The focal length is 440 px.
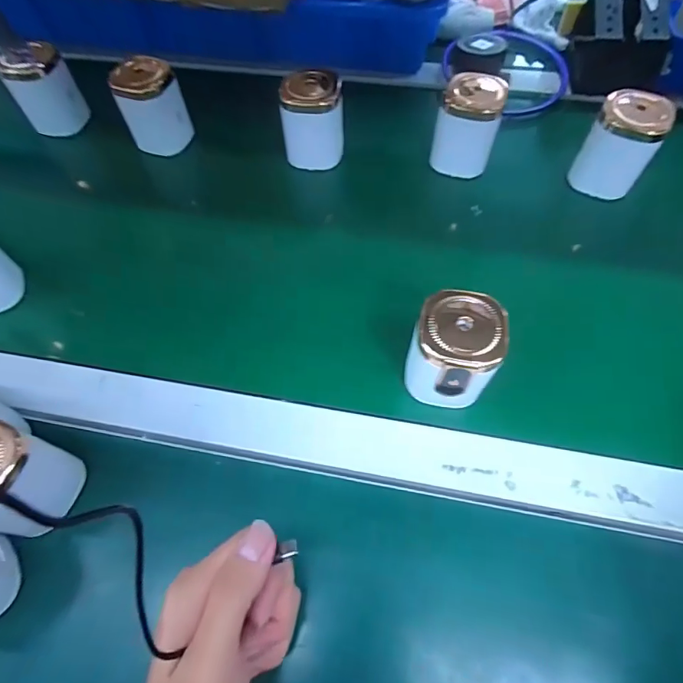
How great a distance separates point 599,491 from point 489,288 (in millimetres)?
281

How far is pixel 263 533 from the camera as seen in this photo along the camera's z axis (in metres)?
0.22

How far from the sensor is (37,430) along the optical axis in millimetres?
322

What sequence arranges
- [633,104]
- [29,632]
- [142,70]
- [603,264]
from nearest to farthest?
[29,632] < [633,104] < [142,70] < [603,264]

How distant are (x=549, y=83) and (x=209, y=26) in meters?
0.38

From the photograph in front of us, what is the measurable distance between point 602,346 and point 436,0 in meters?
0.41

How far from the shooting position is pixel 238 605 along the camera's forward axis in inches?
7.94

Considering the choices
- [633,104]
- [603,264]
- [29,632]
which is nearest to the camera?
[29,632]

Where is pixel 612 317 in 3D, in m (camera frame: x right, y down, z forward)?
(0.282, -0.025, 0.468)

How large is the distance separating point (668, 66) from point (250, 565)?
1.932 feet

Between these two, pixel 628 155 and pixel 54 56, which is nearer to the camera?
pixel 628 155

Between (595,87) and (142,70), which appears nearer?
(142,70)

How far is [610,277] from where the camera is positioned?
46.4cm

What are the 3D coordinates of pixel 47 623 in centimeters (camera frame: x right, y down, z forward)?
(-18.8, 18.1, 28.2)

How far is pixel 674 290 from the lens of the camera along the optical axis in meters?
0.43

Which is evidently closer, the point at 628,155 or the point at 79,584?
the point at 79,584

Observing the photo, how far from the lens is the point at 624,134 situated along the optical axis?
14.74 inches

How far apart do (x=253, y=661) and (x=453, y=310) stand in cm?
21.8

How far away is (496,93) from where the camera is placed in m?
0.39

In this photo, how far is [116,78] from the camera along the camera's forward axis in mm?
406

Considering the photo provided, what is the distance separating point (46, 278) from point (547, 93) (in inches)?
22.70

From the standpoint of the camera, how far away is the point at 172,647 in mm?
196

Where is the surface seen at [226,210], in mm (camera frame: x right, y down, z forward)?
(-150, -172, 572)
